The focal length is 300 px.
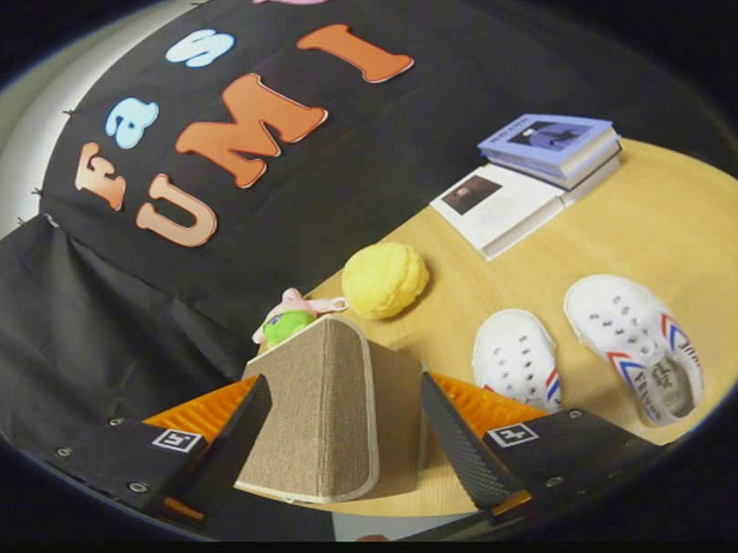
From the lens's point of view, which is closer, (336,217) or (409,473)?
(409,473)

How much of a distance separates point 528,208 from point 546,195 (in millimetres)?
40

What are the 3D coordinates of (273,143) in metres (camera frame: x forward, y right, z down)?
(0.645, -0.233, -0.384)

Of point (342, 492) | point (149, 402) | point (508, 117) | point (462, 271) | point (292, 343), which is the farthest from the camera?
point (149, 402)

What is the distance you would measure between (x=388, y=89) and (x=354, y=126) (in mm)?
141

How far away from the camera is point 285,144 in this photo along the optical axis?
65.6 centimetres

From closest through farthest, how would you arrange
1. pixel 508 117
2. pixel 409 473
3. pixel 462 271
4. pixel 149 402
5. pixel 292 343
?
pixel 409 473, pixel 292 343, pixel 462 271, pixel 508 117, pixel 149 402

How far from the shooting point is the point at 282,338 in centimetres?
62.9

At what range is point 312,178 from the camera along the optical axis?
0.734 meters

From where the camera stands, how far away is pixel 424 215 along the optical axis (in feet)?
2.267

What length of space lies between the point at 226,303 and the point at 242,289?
0.129 metres

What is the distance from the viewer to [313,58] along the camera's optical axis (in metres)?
0.497

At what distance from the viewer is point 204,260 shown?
90.5 centimetres

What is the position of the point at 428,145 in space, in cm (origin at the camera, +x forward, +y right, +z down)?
(68.2, 15.9, -38.4)

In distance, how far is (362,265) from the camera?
1.598ft

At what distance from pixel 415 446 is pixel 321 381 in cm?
14.1

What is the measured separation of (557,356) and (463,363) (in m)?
0.122

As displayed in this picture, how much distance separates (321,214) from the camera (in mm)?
815

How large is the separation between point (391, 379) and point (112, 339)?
108.2 cm

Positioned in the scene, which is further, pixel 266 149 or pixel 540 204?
pixel 266 149

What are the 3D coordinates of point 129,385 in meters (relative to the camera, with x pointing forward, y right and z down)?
(0.740, -0.856, 0.458)

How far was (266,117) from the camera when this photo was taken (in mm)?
594

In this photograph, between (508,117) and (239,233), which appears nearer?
(508,117)
